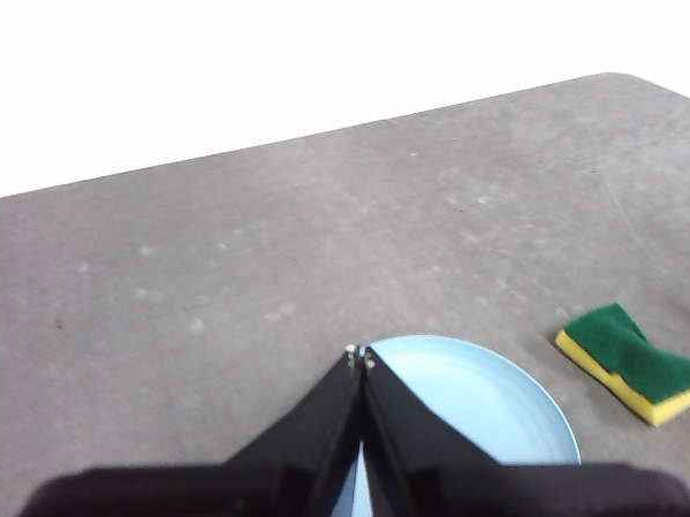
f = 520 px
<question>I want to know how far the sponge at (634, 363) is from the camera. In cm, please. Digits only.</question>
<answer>42.3</answer>
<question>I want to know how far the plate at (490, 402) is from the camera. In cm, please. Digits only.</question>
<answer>42.8</answer>
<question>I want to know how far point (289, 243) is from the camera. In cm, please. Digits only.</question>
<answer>61.5</answer>
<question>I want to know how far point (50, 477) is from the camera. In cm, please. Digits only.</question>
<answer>38.7</answer>
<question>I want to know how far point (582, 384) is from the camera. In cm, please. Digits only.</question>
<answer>45.1</answer>
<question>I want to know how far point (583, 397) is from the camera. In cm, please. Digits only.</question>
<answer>44.0</answer>
